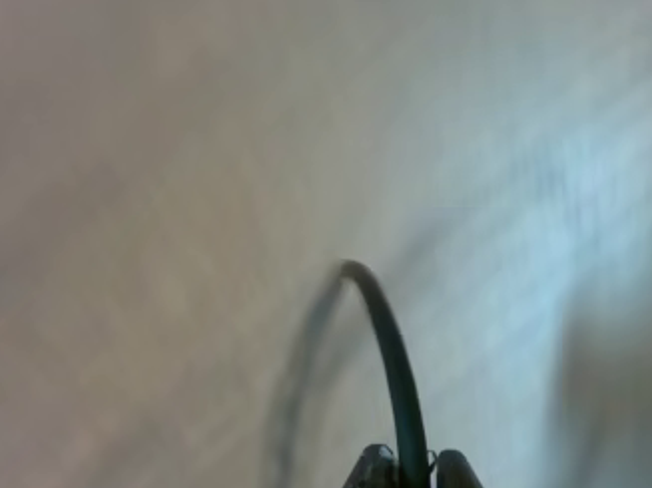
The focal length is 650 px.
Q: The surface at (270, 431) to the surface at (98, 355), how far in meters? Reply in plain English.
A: 0.081 metres
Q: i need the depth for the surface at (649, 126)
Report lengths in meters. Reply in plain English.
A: Close to 0.174 metres.
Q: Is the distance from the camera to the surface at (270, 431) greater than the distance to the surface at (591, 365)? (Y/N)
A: Y.
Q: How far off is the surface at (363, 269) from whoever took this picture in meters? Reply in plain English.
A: 0.217 metres, roughly.
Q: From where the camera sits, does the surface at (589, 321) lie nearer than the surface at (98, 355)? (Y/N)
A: Y.
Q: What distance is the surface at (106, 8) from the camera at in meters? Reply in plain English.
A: Somewhere near 0.268 metres.
